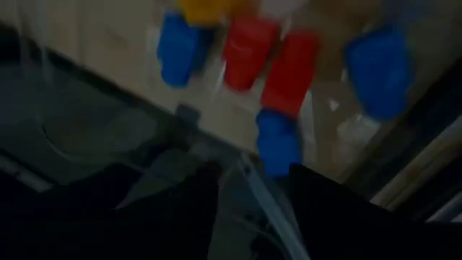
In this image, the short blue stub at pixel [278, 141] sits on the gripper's right.
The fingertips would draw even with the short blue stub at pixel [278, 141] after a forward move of 89 mm.
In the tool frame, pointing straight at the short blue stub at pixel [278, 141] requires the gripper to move down.
